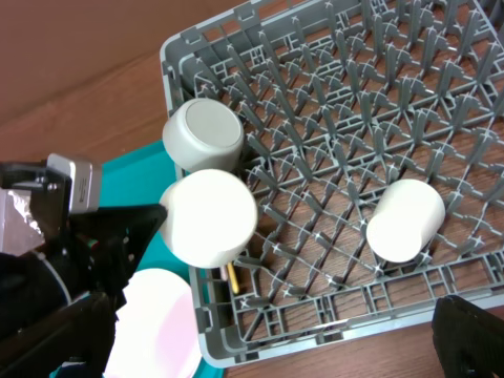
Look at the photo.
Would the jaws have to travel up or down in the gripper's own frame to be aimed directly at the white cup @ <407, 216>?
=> down
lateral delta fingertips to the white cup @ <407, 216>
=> right: 13.4 centimeters
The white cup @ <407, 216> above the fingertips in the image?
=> yes
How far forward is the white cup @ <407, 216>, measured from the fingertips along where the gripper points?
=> 22.8 centimeters
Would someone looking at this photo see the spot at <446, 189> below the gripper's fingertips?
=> no
